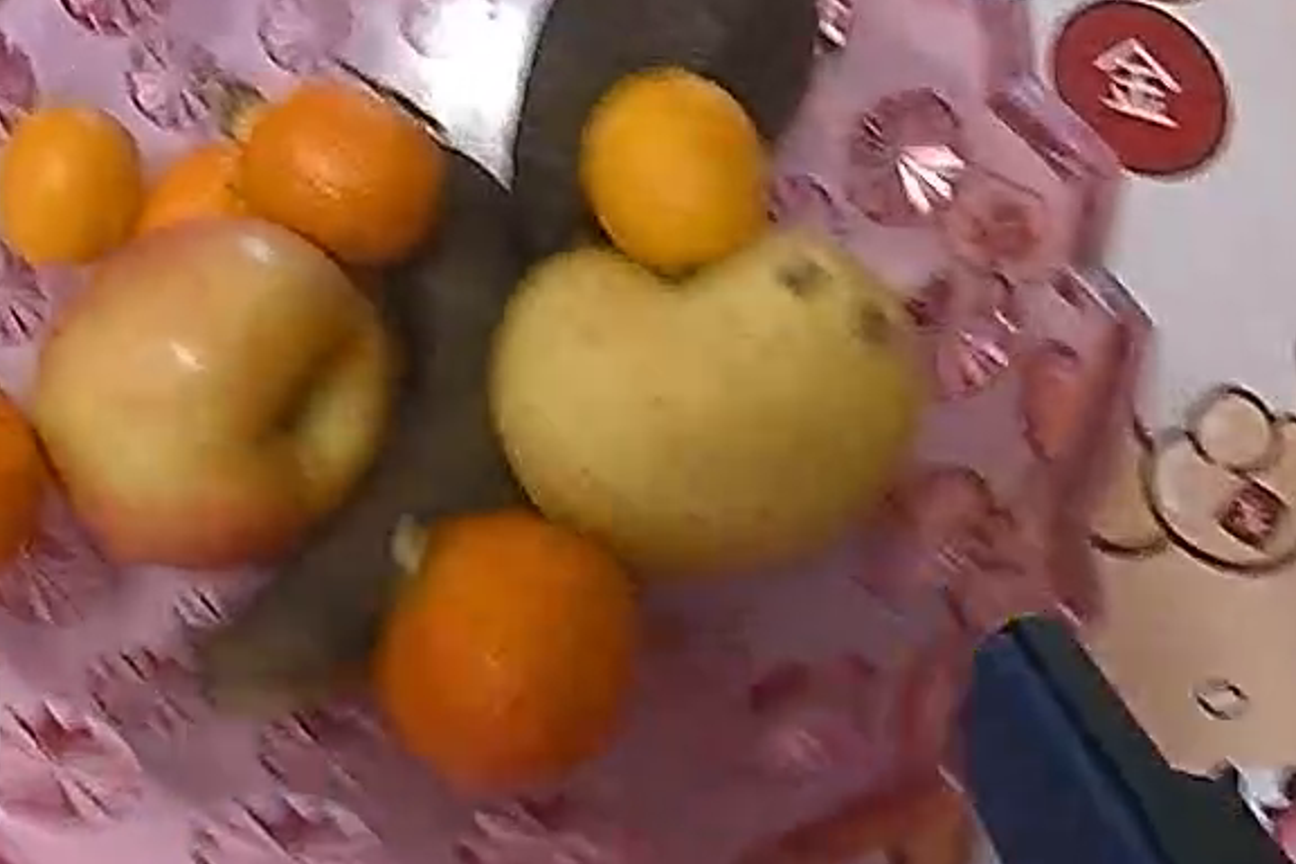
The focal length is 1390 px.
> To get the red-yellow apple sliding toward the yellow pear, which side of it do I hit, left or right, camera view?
Left
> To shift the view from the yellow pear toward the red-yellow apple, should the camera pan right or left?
Left
